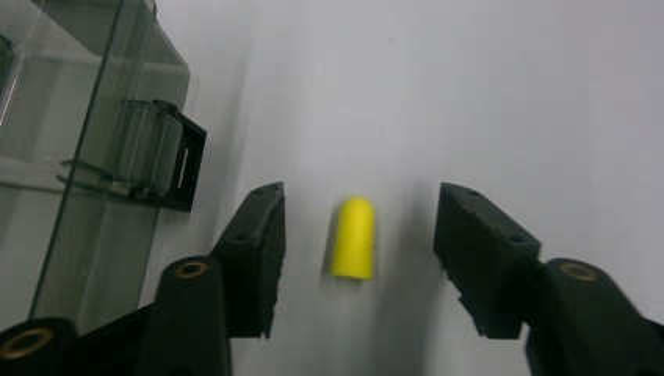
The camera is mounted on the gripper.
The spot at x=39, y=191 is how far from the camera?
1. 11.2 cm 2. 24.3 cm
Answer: 1
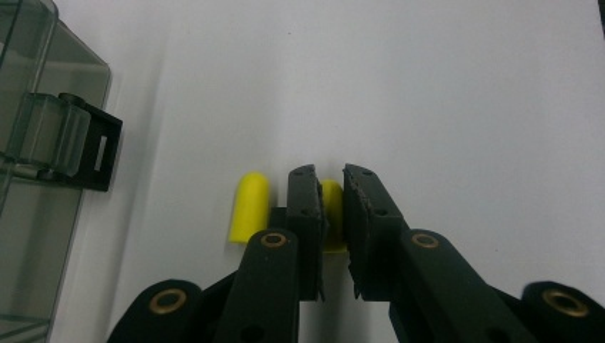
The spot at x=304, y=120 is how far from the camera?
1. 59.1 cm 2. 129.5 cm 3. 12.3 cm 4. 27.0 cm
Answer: 3
